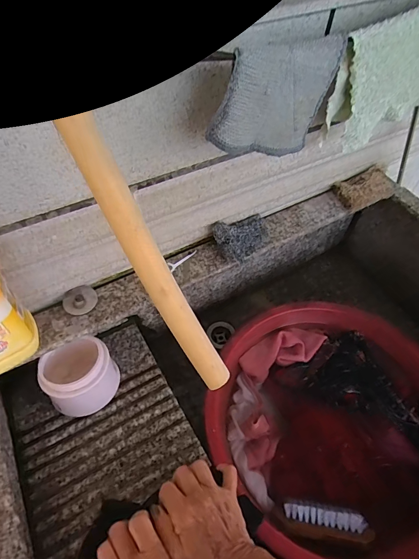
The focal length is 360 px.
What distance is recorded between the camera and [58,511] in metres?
0.44

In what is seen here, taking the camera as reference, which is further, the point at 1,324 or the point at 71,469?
the point at 71,469

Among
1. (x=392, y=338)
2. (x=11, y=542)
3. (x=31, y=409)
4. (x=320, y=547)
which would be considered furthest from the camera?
(x=392, y=338)

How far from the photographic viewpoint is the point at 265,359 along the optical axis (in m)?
0.61

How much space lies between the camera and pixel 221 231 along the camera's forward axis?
551mm

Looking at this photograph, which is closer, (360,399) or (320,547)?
(320,547)

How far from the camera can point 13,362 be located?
0.44 metres

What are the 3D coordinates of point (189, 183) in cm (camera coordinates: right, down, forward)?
(-2.6, -12.5, 46.6)

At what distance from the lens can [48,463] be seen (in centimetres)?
47.5

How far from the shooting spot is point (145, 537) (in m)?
0.36

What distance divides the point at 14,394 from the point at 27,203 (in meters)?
0.32

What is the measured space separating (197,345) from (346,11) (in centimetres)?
41.1

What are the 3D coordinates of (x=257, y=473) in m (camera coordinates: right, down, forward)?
(0.071, 0.286, 0.528)

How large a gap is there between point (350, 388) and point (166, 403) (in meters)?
0.30

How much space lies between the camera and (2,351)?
16.05 inches

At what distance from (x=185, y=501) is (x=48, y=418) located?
24.8 centimetres

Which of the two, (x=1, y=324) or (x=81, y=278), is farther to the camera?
(x=81, y=278)

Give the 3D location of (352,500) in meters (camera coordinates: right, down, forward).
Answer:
(0.198, 0.305, 0.496)

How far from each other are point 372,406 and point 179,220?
0.41m

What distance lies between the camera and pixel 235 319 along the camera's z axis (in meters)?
0.76

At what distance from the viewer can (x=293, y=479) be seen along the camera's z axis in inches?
21.00

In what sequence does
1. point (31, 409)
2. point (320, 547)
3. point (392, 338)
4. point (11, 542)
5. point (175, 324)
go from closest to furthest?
point (175, 324) → point (11, 542) → point (320, 547) → point (31, 409) → point (392, 338)

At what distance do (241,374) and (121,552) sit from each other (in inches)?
11.97
